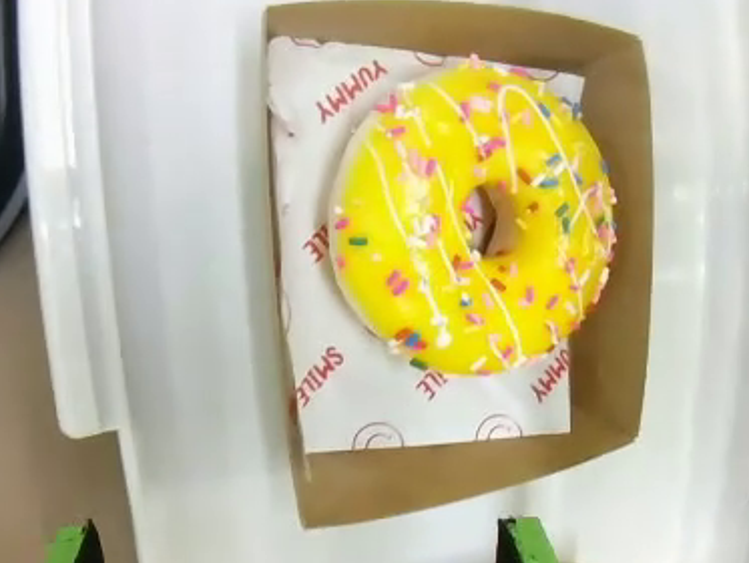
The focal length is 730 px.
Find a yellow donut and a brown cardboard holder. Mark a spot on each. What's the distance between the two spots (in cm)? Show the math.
Yellow donut: pixel (458, 308), depth ≈ 19.7 cm
Brown cardboard holder: pixel (370, 483), depth ≈ 21.1 cm
Difference across the image ≈ 5.6 cm
Depth difference = 21.1 − 19.7 = 1.4 cm
Straight-line distance = √(difference across the image² + depth difference²) = √(5.6² + 1.4²) = 5.8 cm
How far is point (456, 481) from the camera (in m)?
0.215
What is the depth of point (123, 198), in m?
0.199
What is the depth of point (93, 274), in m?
0.182
